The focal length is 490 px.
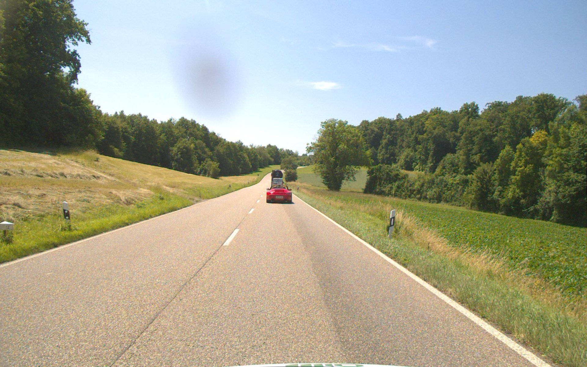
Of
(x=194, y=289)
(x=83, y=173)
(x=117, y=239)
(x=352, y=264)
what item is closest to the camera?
(x=194, y=289)

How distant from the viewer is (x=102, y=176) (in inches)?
1561

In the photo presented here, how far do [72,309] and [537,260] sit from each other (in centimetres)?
2129

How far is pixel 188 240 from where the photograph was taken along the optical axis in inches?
509

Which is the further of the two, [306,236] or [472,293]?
[306,236]

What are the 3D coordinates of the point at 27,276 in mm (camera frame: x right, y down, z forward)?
(-4370, 1468, 7948)

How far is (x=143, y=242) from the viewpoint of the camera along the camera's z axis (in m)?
12.3

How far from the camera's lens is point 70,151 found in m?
63.6

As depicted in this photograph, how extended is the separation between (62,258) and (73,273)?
5.50 ft

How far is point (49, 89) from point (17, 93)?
12.4ft

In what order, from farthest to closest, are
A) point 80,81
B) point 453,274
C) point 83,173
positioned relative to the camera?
1. point 80,81
2. point 83,173
3. point 453,274

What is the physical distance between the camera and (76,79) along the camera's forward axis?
236 ft

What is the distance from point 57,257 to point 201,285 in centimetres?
431

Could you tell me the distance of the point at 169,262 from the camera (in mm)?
9394

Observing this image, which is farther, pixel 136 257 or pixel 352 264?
pixel 136 257

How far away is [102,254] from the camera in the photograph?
33.7 feet

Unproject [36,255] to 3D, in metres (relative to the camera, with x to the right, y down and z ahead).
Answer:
(-5.37, 1.47, 10.12)

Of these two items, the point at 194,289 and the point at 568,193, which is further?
the point at 568,193

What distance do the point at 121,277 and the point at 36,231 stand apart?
22.1 ft

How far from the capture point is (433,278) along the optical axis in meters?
7.92

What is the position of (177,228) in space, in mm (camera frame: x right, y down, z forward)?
(-3885, 1476, 15897)

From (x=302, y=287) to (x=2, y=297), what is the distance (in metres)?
4.03

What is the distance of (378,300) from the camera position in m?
6.56
